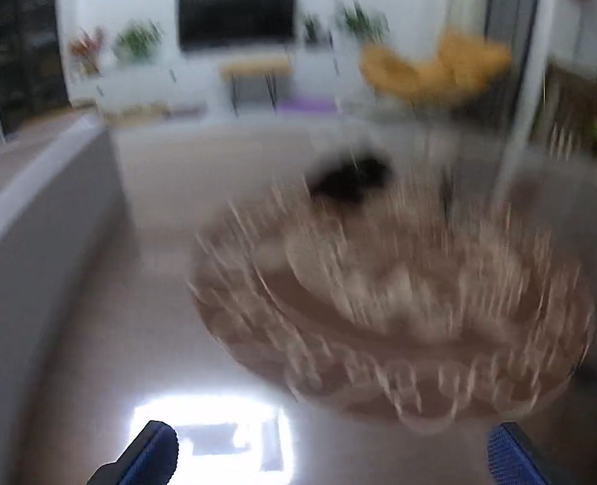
> distance camera the surface at [322, 421]
191 millimeters
> distance camera the surface at [45, 194]
247 millimeters
> distance camera the surface at [404, 46]
2674 millimeters
> distance camera the surface at [304, 474]
165 millimeters
> distance camera the surface at [108, 428]
184 millimeters
> distance camera the surface at [385, 189]
403 millimeters
